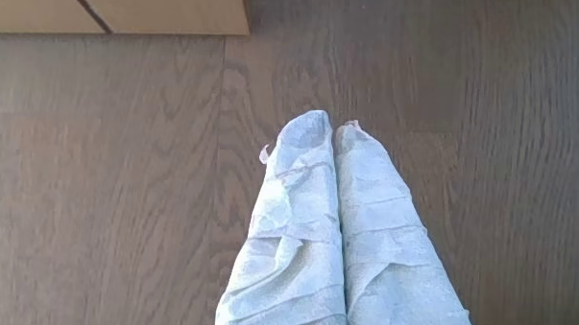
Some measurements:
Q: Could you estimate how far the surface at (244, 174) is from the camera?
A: roughly 70.1 cm
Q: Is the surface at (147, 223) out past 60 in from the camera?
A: no
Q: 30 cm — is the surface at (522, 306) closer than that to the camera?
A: no
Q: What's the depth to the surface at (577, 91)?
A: roughly 71.7 cm
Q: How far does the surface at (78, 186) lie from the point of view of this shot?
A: roughly 69.6 cm
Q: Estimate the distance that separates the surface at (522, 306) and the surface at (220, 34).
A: roughly 45.0 cm
